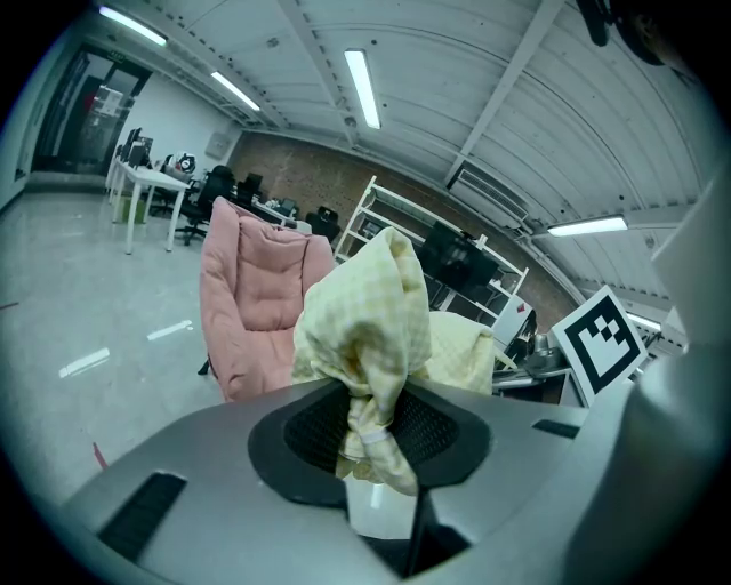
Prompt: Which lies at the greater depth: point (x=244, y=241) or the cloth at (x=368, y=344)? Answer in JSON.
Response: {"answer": "point (x=244, y=241)"}

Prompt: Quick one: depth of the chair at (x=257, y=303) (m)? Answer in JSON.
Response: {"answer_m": 0.681}

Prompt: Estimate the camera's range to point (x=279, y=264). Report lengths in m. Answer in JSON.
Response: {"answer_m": 0.776}

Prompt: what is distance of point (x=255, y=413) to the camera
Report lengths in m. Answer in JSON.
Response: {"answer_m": 0.056}

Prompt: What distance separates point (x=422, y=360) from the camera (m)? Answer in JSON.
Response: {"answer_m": 0.104}

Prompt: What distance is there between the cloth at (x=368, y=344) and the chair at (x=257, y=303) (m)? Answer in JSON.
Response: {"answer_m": 0.761}

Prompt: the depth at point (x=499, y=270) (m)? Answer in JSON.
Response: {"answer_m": 2.853}

